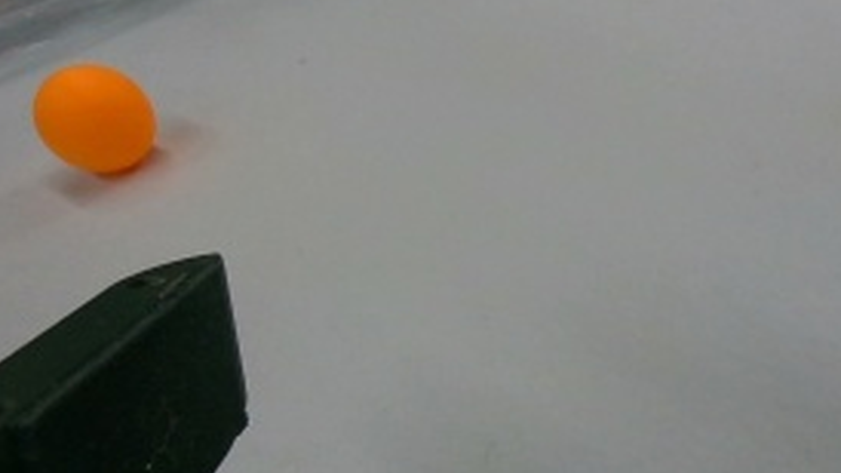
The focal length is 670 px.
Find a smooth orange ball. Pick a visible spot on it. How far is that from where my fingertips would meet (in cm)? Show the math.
Where the fingertips would meet: at (573, 327), depth ≈ 11.2 cm
Smooth orange ball: at (93, 115), depth ≈ 24.3 cm
Forward = object depth - fingertip depth = 24.3 - 11.2 = 13.1 cm
Right of the fingertips ≈ -16.6 cm
Down from the fingertips ≈ -7.0 cm
Straight-line distance = √(forward² + right² + down²) = √(13.1² + (-16.6)² + (-7.0)²) = 22.3 cm
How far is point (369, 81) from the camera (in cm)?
30.3
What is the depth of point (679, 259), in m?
0.193
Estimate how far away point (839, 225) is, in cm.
19.5
